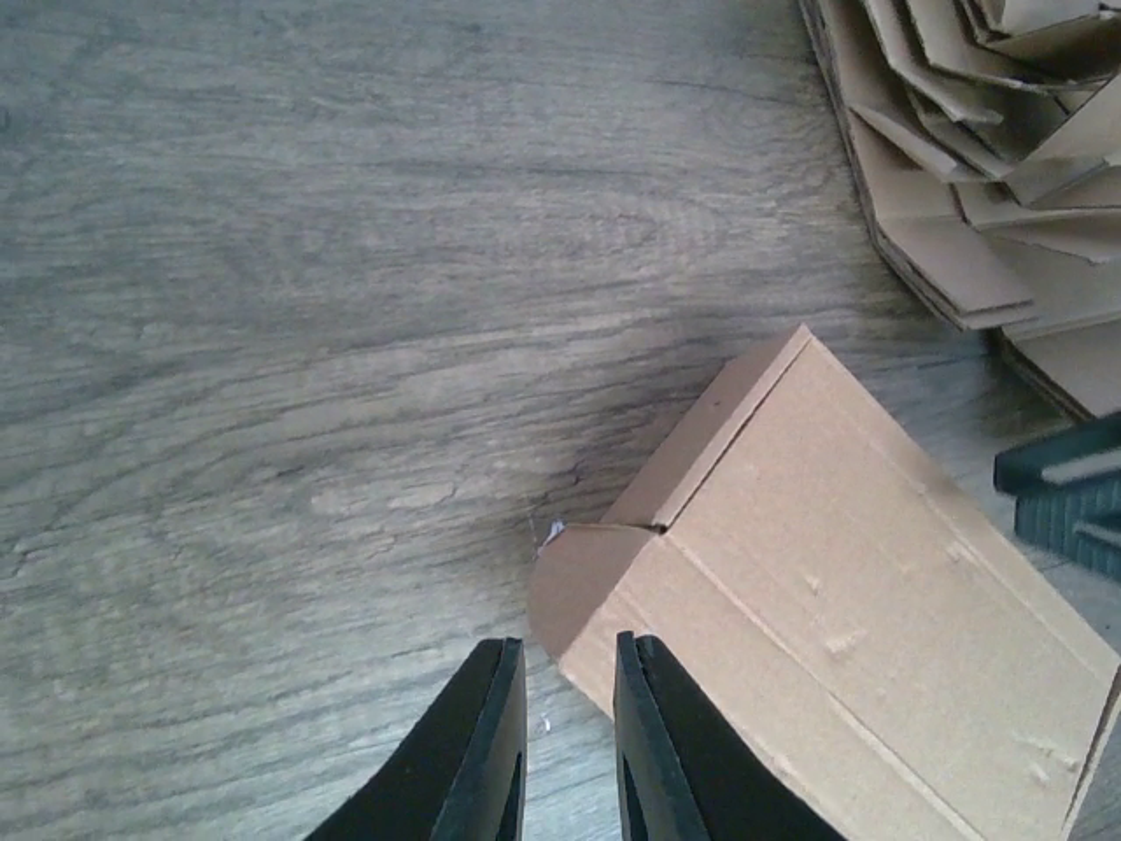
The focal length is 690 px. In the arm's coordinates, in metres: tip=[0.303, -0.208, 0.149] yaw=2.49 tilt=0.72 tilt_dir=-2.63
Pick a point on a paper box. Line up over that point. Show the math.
Paper box: at (901, 666)
Going straight down, the gripper lands at: (431, 621)
Error right in the image ≈ 0.143 m
Error up in the image ≈ -0.016 m
Image right, in the arm's axes = (cos(yaw), sin(yaw)) = (cos(2.49), sin(2.49)) = (-0.795, 0.606)
Image up, in the arm's axes = (-sin(yaw), cos(yaw)) = (-0.606, -0.795)
Move = error right * image right + error up * image up = 0.143 * (-0.795, 0.606) + (-0.016) * (-0.606, -0.795) = (-0.104, 0.099) m
Goal = tip + move = (0.303, -0.208) + (-0.104, 0.099) = (0.199, -0.109) m
Distance to move = sqrt((-0.104)^2 + 0.099^2) = 0.144 m
Already lined up (within 0.02 m)? 0.144 >= 0.02, so no
